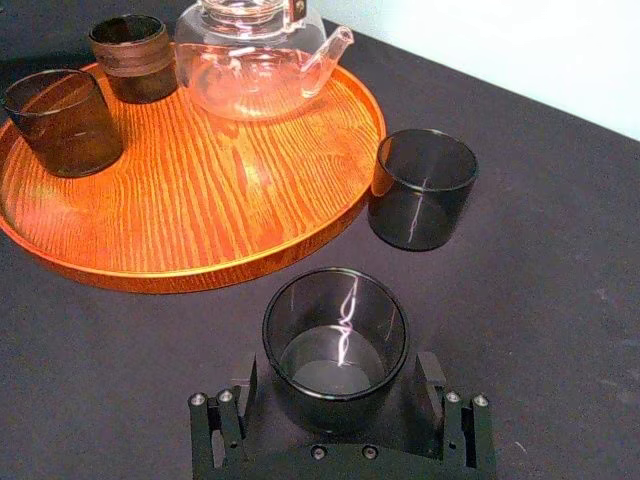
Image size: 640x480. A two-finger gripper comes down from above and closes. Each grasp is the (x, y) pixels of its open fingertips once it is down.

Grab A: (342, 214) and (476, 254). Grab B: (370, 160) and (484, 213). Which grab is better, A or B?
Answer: B

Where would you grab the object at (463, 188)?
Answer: [[358, 175], [482, 205]]

